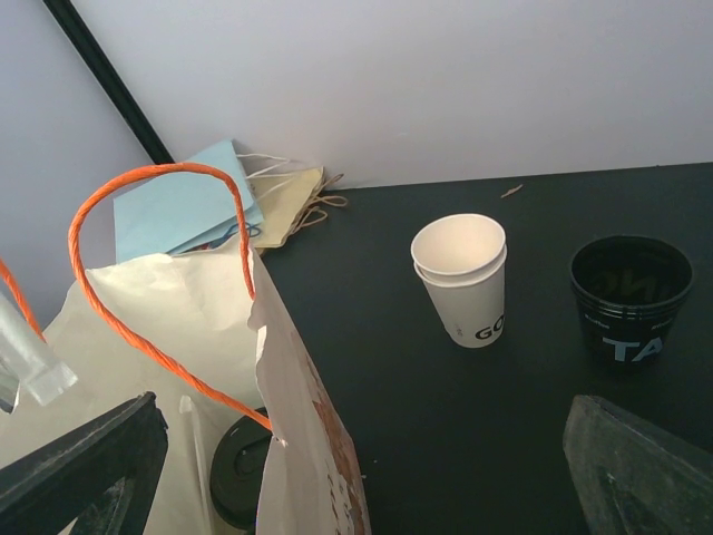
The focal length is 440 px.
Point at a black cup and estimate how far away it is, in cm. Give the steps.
Location: (630, 295)
Edge pixels: (632, 236), (632, 371)
Size in pixels = 371 − 236 = 135 px
True size ≈ 12.1 cm
Depth = focal length × true size ÷ size in pixels = 440 × 12.1 ÷ 135 = 39.4 cm
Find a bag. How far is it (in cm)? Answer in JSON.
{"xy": [300, 445], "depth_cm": 18.7}
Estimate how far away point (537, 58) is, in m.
0.571
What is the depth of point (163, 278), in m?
0.285
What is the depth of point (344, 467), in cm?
29.2
